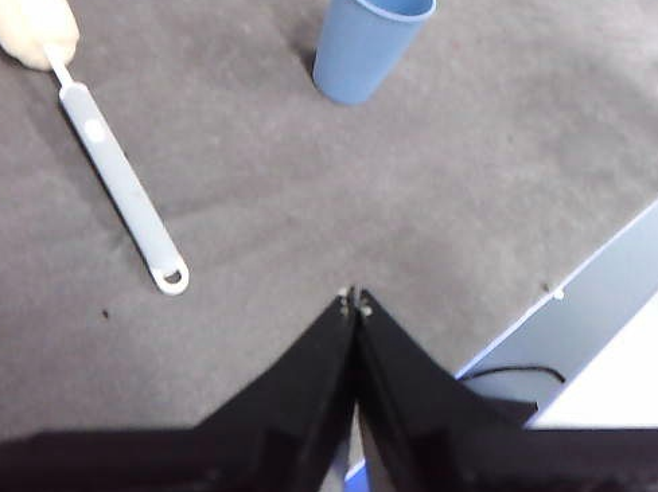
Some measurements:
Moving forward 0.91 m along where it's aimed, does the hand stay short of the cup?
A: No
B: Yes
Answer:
A
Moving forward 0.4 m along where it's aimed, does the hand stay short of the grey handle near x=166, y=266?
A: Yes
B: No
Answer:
B
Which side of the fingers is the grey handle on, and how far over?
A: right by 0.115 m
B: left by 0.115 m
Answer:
B
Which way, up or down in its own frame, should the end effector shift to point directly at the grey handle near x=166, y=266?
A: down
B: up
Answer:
A
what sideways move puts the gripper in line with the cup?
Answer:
right by 0.007 m
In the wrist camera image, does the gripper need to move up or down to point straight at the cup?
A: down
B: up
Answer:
B
